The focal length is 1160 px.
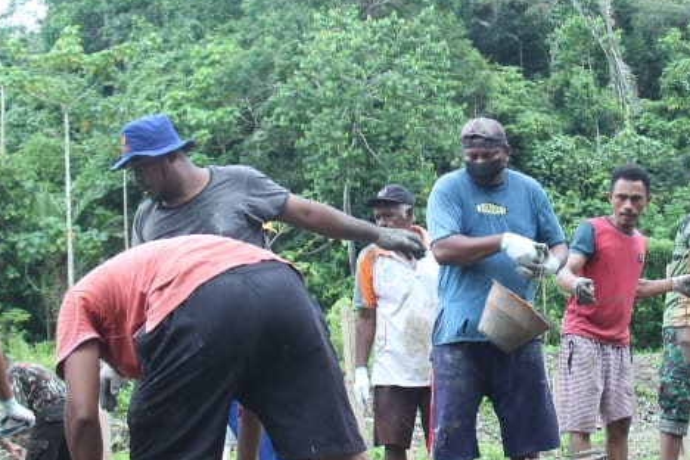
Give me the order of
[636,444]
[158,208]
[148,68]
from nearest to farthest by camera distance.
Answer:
[158,208] → [636,444] → [148,68]

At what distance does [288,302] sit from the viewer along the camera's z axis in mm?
3457

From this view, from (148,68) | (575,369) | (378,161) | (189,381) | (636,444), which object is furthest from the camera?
(148,68)

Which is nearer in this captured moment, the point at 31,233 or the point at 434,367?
the point at 434,367

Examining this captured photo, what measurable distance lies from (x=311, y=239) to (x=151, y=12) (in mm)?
14518

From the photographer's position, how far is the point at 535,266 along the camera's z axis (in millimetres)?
4611

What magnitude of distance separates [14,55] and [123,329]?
29.9 m

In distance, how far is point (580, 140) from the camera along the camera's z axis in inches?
1206

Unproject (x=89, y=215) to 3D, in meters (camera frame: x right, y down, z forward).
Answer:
(-6.12, -0.34, 29.10)

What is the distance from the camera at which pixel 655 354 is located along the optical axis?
21.0 metres

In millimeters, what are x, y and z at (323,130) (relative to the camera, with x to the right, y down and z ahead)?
(-442, -2171, 25514)

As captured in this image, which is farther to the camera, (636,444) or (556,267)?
(636,444)

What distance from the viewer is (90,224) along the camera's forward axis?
29.0 metres

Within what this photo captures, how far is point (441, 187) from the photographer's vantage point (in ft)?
16.7

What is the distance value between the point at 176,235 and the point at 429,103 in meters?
22.2

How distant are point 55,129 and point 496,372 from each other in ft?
88.0

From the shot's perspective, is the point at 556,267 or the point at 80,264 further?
the point at 80,264

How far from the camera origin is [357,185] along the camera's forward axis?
2589cm

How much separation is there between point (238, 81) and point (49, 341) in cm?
789

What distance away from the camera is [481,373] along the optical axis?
4.99 metres

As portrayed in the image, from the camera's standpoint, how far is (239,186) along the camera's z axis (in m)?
4.64

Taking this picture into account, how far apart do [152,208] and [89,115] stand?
2592 cm

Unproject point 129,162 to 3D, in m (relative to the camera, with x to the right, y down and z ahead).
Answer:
(-0.77, -0.24, 4.33)
